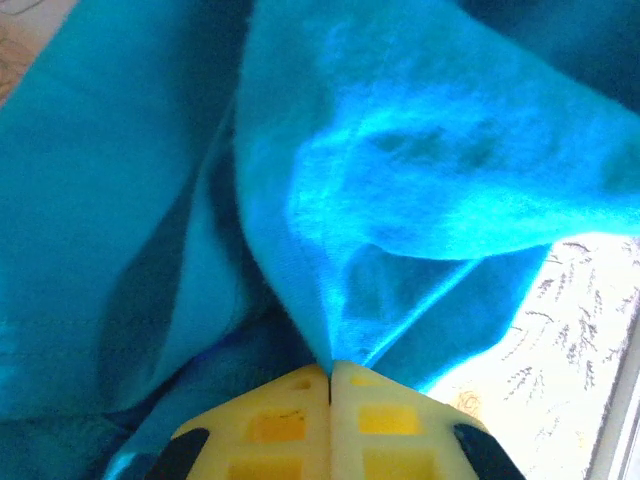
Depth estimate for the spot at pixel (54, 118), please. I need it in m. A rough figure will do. 0.10m.
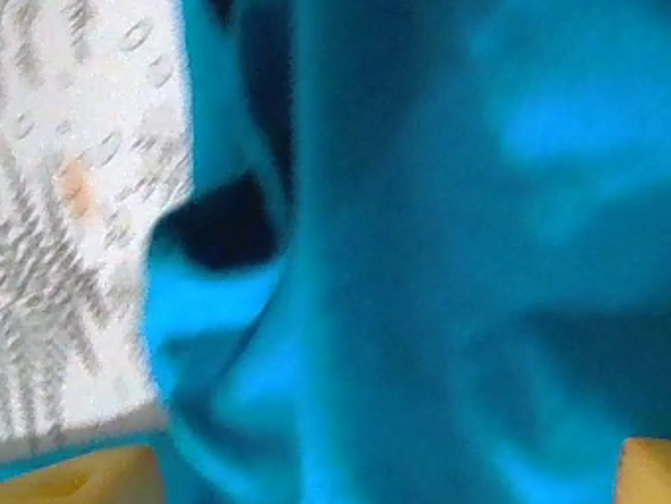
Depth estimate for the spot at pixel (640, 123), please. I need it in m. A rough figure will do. 0.09m.
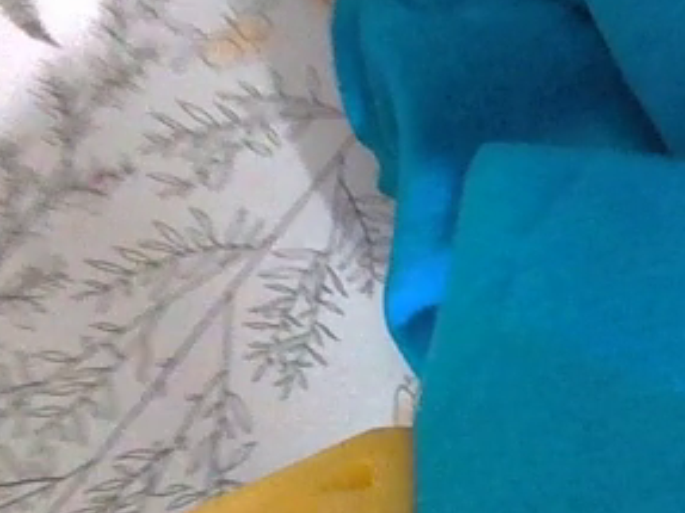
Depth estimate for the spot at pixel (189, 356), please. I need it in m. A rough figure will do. 0.20m.
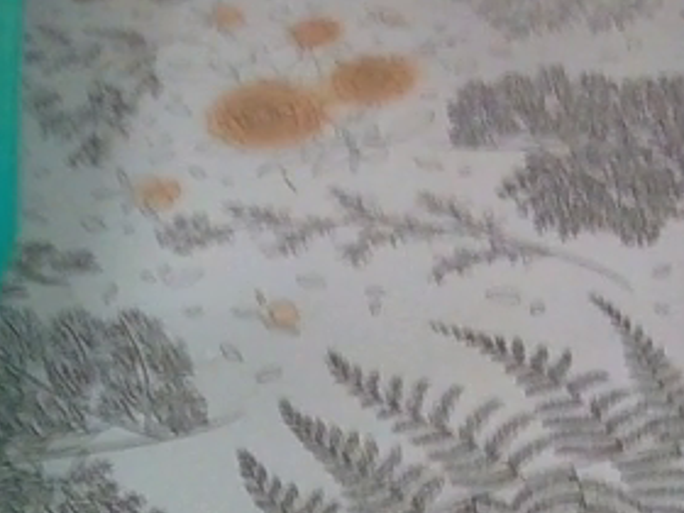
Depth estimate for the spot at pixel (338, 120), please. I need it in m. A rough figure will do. 0.32m.
